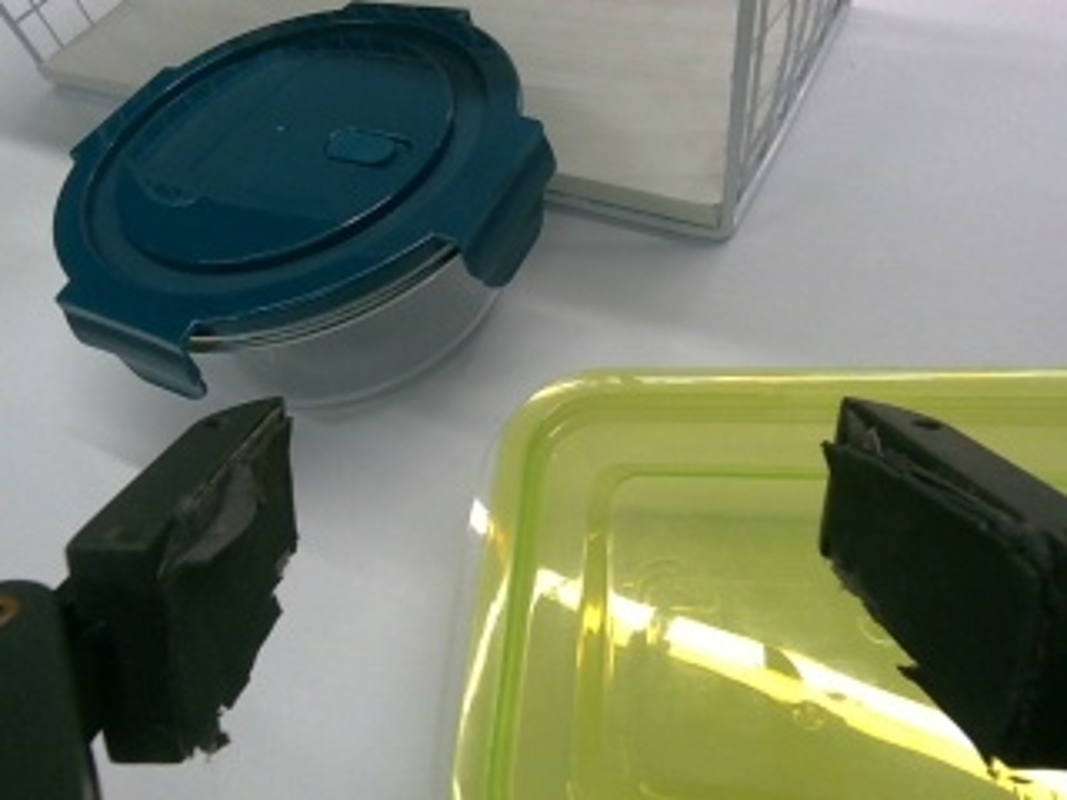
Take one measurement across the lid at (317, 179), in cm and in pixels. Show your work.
Real size ≈ 13.7 cm
Edge pixels: (67, 271), (518, 107)
Size in pixels = √((518 − 67)² + (271 − 107)²) = 480 px
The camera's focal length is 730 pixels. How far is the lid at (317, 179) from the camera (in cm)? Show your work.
Depth = focal length × real size / size in pixels = 730 × 13.7 / 480 = 20.8 cm
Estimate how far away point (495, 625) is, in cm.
19.1
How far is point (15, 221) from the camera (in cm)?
34.4
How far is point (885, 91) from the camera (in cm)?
28.1
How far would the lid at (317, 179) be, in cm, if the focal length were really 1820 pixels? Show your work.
Depth = focal length × real size / size in pixels = 1820 × 13.7 / 480 = 51.9 cm
